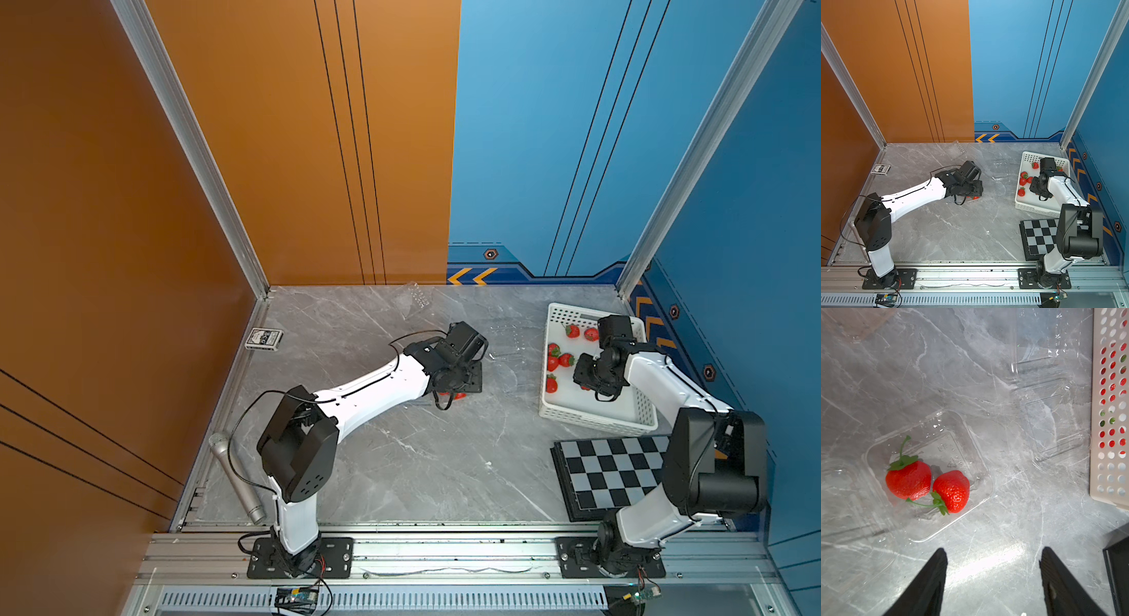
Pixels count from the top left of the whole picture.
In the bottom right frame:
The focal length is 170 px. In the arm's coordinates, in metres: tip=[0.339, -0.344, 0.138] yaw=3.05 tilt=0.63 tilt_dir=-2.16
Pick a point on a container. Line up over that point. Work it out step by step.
Container: pixel (952, 445)
Going straight down, the gripper lands at: (963, 511)
Offset right in the image ~ -0.014 m
Offset up in the image ~ 0.074 m
Image right, in the arm's axes = (cos(yaw), sin(yaw)) = (cos(3.05), sin(3.05)) = (-0.996, 0.091)
Image up, in the arm's axes = (-sin(yaw), cos(yaw)) = (-0.091, -0.996)
Move = offset right * image right + offset up * image up = -0.014 * (-0.996, 0.091) + 0.074 * (-0.091, -0.996) = (0.007, -0.075) m
Target = tip + move = (0.339, -0.344) + (0.007, -0.075) = (0.346, -0.419) m
Length of the move = sqrt(0.007**2 + (-0.075)**2) = 0.075 m
Lined up before the move (within 0.02 m)? 0.075 >= 0.02, so no
